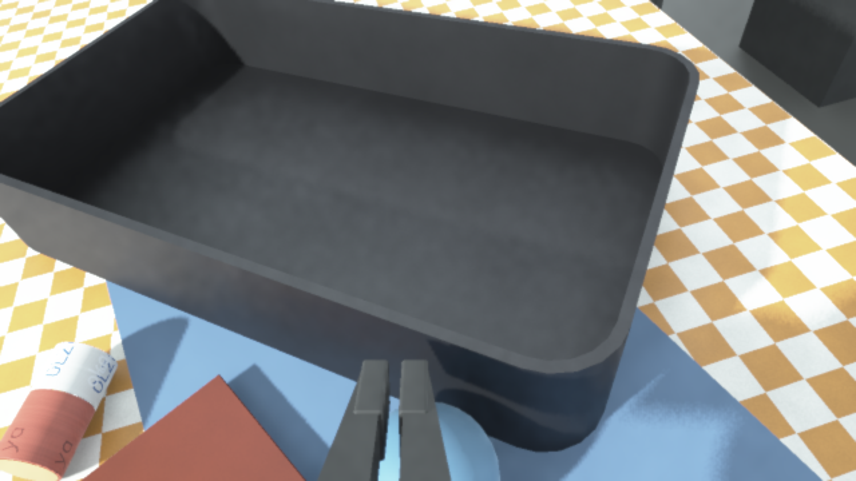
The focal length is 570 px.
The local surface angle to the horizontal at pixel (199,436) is 0 degrees.
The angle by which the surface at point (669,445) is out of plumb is 90 degrees.
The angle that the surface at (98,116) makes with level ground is 90 degrees.
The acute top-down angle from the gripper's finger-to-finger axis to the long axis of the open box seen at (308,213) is 25 degrees.
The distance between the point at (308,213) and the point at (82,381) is 131 mm.
